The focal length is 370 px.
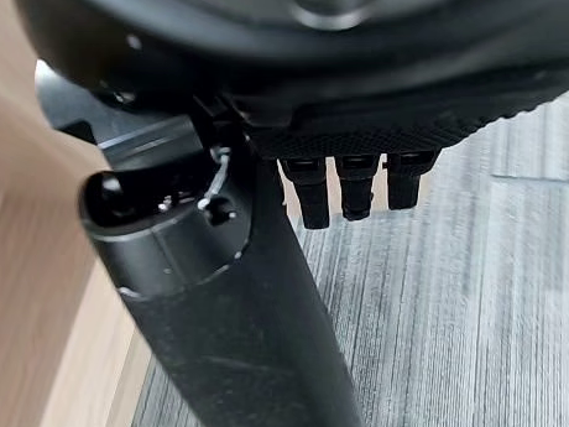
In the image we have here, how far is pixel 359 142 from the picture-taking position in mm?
72

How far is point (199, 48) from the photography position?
51mm

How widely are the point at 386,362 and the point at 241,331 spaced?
20.69 inches

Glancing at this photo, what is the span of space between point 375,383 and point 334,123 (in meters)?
0.54

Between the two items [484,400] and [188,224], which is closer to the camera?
[188,224]

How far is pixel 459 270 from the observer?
55.7 centimetres

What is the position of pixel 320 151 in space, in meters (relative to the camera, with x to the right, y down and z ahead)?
(0.007, -0.012, 0.074)

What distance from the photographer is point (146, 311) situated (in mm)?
70

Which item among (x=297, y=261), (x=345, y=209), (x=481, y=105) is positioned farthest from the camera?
(x=345, y=209)

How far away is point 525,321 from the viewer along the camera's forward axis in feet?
1.69

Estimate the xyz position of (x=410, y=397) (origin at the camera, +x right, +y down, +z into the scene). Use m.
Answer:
(0.182, 0.267, 0.507)

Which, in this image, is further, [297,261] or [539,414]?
[539,414]

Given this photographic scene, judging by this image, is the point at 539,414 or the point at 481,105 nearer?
the point at 481,105

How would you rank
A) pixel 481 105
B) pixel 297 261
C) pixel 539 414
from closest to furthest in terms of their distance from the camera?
pixel 481 105 < pixel 297 261 < pixel 539 414

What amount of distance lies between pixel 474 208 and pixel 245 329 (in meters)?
0.61

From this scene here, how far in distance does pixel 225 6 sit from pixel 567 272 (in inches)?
25.78

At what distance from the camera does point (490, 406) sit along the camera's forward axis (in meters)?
0.48

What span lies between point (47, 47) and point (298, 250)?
0.181 feet

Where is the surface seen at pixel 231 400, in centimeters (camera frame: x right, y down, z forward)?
(-1.1, 4.0, 7.7)

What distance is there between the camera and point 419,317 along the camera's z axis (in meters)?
0.54

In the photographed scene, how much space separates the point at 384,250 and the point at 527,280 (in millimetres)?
218

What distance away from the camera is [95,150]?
0.41m

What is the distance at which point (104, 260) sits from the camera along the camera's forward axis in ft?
0.23
